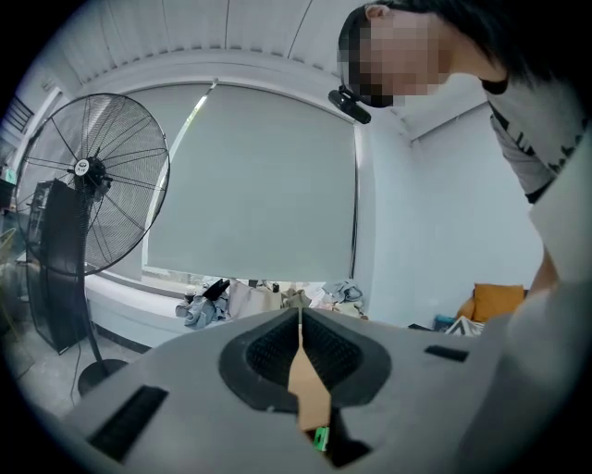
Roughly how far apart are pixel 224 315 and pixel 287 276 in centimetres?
54.6

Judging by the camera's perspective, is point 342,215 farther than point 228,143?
Yes

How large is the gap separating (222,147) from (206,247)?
0.84 m

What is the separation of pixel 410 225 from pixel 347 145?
118.5 centimetres

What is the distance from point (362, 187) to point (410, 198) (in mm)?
704

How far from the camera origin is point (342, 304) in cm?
101.6

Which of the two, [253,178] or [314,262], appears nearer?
[253,178]

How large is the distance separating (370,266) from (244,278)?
3.468ft

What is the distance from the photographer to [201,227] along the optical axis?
0.91 m

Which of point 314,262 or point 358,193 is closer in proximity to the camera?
point 314,262

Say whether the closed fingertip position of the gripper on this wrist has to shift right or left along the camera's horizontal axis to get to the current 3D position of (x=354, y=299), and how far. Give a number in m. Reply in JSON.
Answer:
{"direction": "right", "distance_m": 0.461}

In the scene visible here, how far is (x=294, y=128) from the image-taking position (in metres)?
1.21

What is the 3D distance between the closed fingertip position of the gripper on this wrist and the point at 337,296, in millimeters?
1083

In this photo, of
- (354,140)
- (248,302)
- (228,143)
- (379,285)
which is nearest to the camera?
(248,302)

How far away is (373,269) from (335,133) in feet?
4.99

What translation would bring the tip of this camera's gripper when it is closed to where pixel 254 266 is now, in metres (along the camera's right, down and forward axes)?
(-0.326, 0.177, 0.916)

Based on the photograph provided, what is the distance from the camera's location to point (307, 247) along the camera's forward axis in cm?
117.8

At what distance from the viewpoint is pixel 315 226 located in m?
1.22

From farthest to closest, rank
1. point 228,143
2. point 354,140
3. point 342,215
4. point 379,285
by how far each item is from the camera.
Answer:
point 354,140
point 342,215
point 379,285
point 228,143

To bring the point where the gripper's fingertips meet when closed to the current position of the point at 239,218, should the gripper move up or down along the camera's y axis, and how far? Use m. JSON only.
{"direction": "up", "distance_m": 0.191}

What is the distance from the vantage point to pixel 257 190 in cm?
106.3

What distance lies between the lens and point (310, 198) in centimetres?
121.0

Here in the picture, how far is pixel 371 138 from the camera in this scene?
1.25 m

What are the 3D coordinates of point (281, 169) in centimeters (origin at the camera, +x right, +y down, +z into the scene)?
(-12.9, -57.6, 113.7)

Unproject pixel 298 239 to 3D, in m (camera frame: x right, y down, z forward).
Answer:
(0.015, 0.027, 1.155)

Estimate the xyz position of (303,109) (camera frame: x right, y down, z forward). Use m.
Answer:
(0.084, -1.440, 1.260)

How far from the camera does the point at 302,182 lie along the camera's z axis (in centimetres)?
119.2
